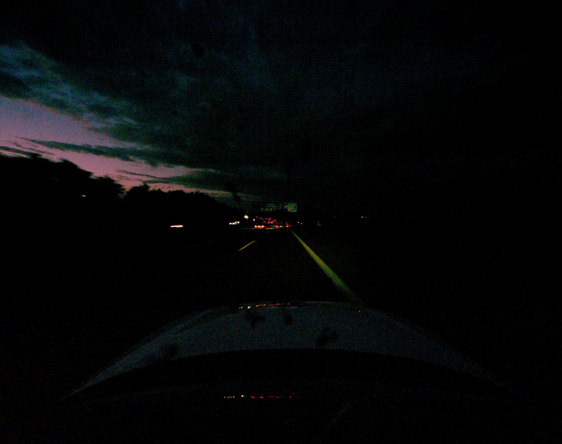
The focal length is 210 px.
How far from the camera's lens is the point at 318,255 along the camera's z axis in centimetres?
957

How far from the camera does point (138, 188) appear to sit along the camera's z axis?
57.8 m

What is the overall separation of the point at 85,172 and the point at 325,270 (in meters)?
48.1

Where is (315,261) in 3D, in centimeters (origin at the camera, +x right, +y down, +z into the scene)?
(115, 153, 794)

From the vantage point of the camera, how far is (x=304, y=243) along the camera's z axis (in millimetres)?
15178

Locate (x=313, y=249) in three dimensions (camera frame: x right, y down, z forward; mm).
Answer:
(1623, 1574, 11810)

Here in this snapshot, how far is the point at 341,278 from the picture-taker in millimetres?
5697

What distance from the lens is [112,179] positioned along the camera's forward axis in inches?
1697

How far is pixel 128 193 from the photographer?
56495 mm

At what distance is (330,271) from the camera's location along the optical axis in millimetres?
6484

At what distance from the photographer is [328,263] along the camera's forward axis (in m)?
7.56

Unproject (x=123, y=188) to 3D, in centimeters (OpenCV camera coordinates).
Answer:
(-3399, -679, 4435)

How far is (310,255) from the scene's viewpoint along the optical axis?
9547mm

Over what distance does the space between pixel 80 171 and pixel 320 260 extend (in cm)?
4703
